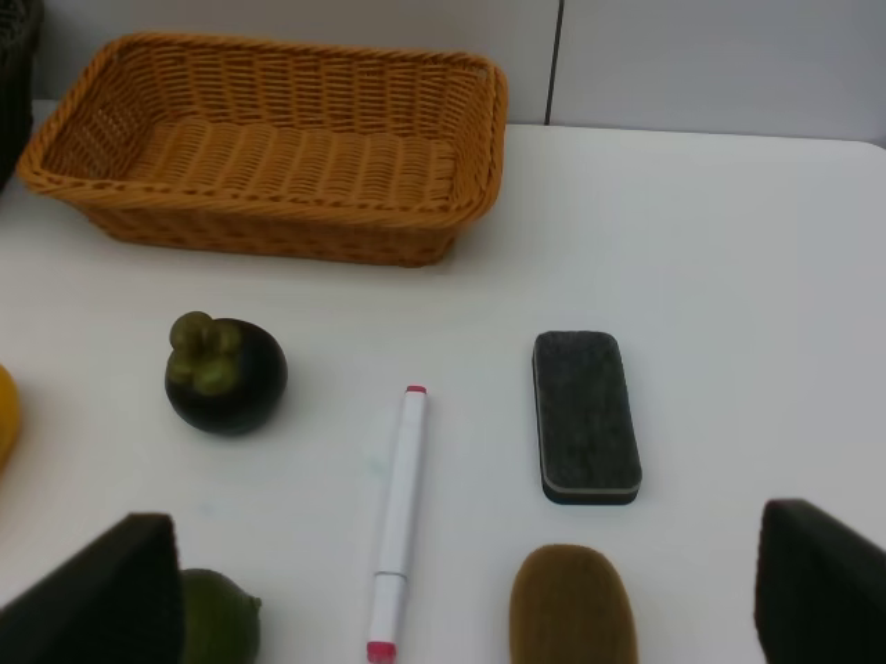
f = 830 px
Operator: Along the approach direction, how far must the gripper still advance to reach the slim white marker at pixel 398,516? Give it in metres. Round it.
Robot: 0.25
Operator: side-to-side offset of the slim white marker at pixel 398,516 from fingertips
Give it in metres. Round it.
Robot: 0.03 to the left
